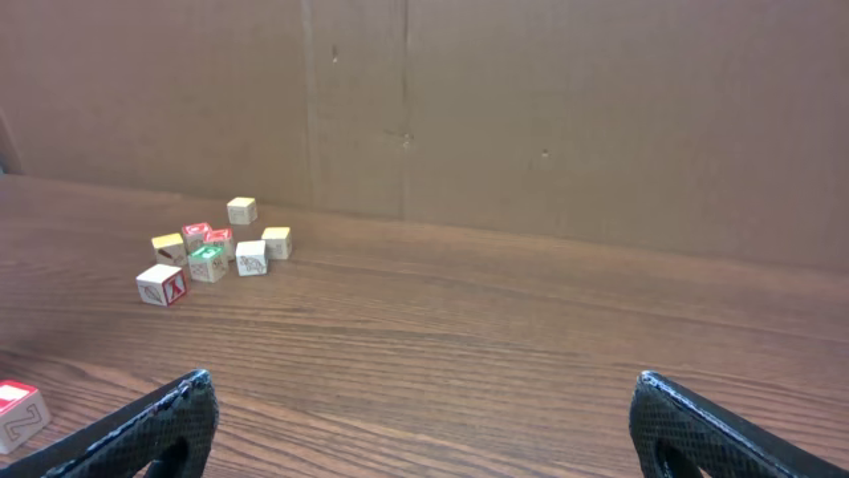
(1) What is the depth gap between the gripper fingertips and the red-printed cube located at (24,416), along the approach direction only?
Solution: 14.0 cm
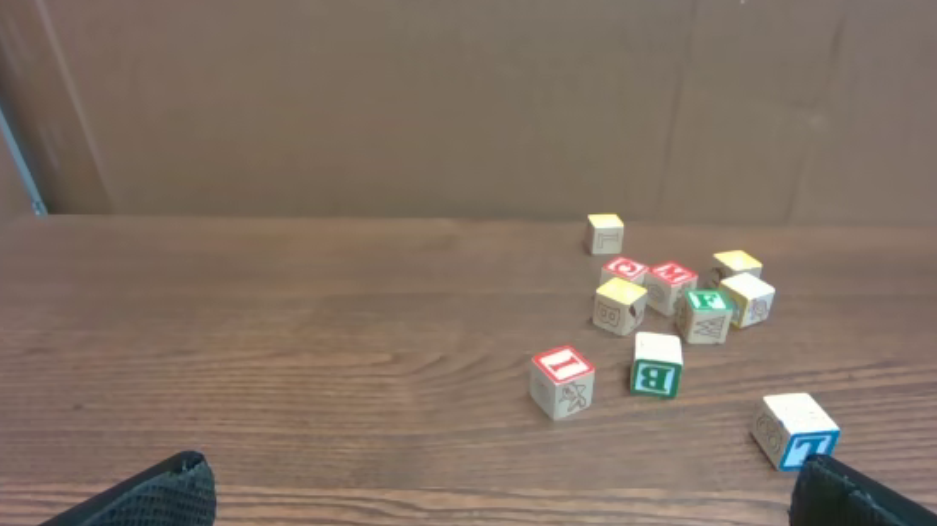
(2) What is the depth gap between the gripper fingertips and the yellow-topped cube located at (620,295), along the approach direction only?
Solution: 30.2 cm
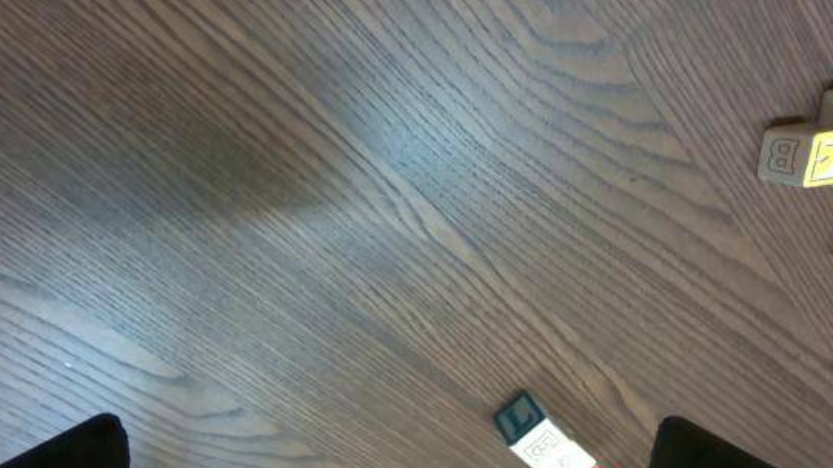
(3) What is the depth gap between the gripper fingertips and the yellow-topped cube located at (809,150), along the approach direction only?
Solution: 19.8 cm
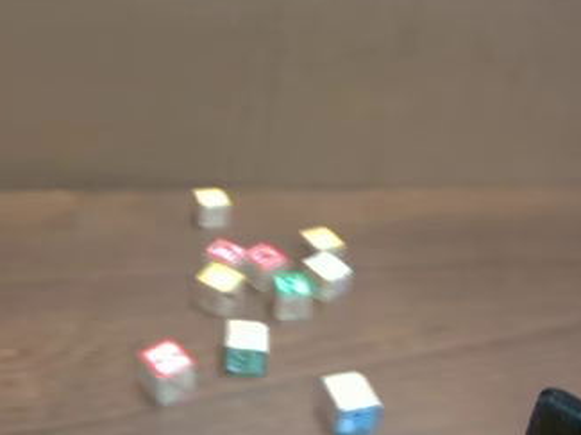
(4) What is the depth gap between the gripper fingertips and the green block located at (245,362), along the approach direction only?
Solution: 28.7 cm
